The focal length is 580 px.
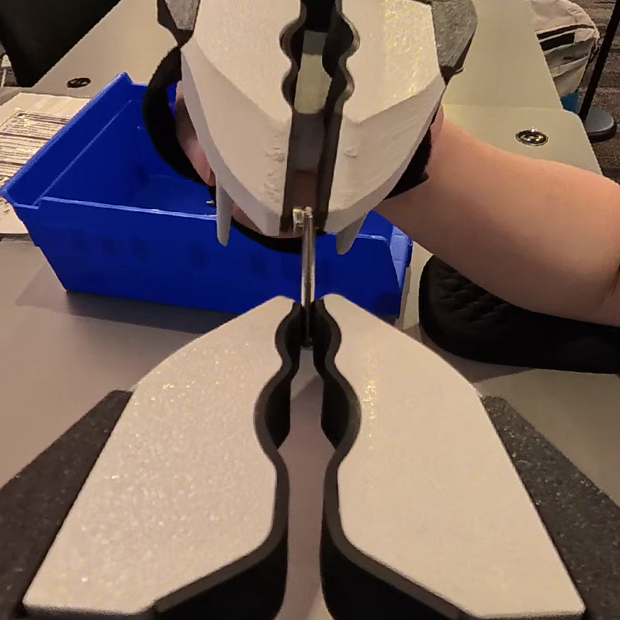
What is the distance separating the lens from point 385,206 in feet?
1.157

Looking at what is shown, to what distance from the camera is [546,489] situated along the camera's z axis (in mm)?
78

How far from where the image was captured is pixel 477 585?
0.065 metres

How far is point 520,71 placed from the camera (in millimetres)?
865

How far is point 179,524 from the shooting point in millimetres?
72

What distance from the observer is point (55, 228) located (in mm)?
432
